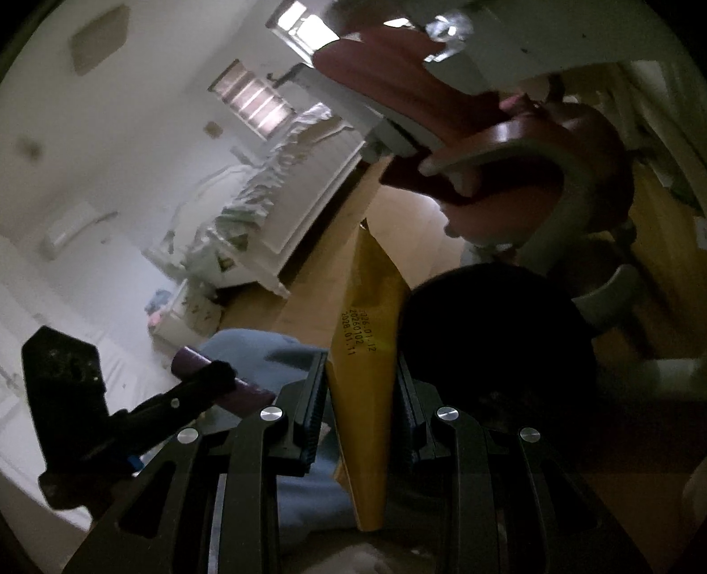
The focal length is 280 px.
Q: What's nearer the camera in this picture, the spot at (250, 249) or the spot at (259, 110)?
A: spot at (250, 249)
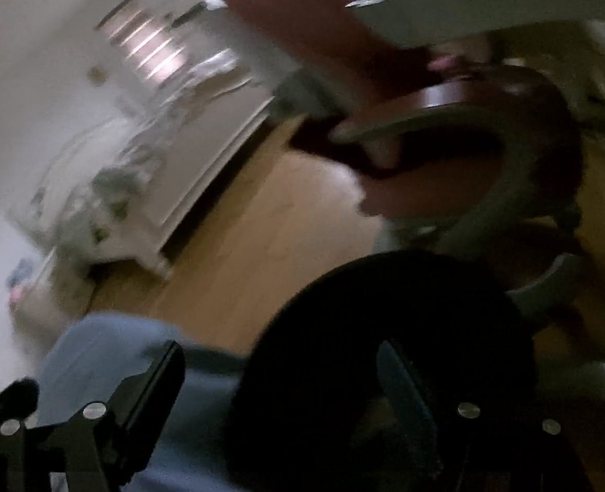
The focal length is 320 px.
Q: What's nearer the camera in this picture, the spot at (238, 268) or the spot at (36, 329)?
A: spot at (238, 268)
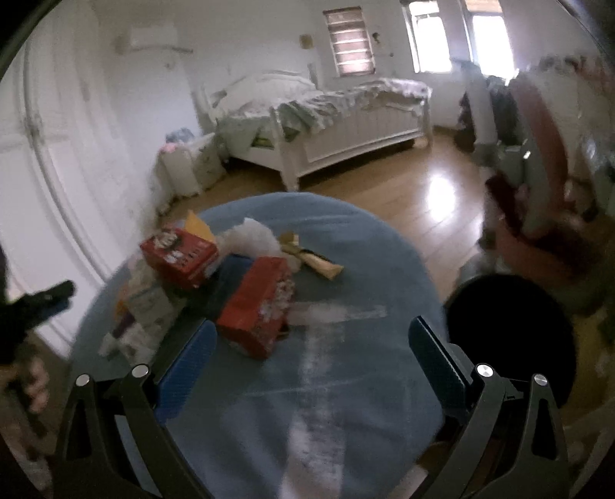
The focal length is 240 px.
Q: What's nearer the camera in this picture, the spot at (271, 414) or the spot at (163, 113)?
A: spot at (271, 414)
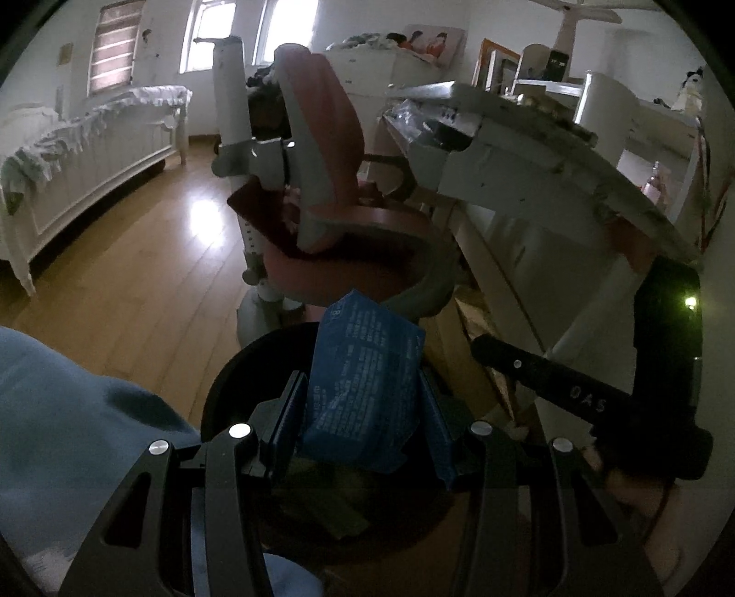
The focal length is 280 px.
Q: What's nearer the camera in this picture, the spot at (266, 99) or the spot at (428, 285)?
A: spot at (428, 285)
